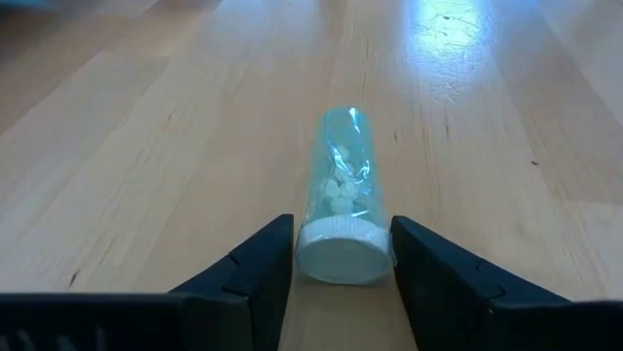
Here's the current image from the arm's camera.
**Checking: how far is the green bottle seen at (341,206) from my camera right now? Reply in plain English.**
Its depth is about 3.7 in.

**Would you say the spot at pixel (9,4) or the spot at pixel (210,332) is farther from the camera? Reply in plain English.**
That would be the spot at pixel (9,4).

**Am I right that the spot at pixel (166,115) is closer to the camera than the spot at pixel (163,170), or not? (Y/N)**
N.

